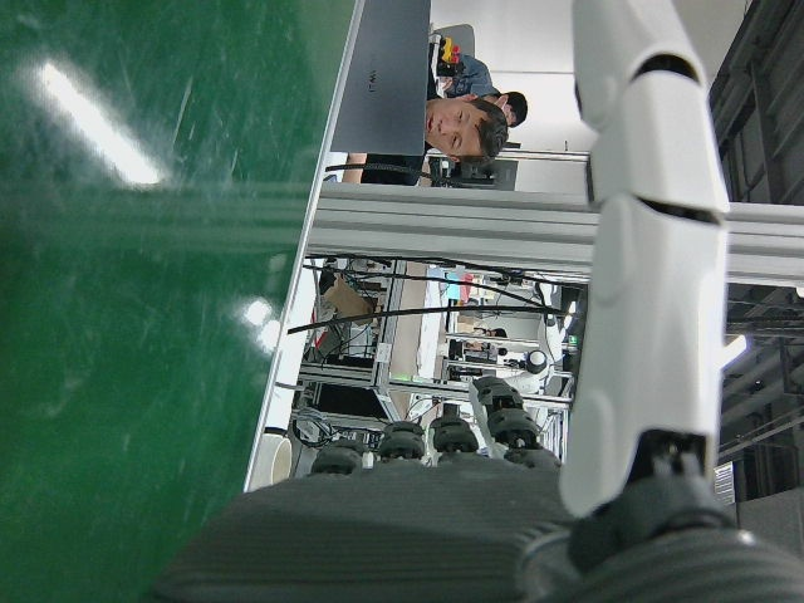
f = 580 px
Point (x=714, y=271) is 5.5 inches above the table.
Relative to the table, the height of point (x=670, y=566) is 5.3 inches.
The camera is 4.5 inches above the table.
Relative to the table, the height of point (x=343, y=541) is 3.8 inches.
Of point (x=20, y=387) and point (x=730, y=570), point (x=730, y=570) is higher.
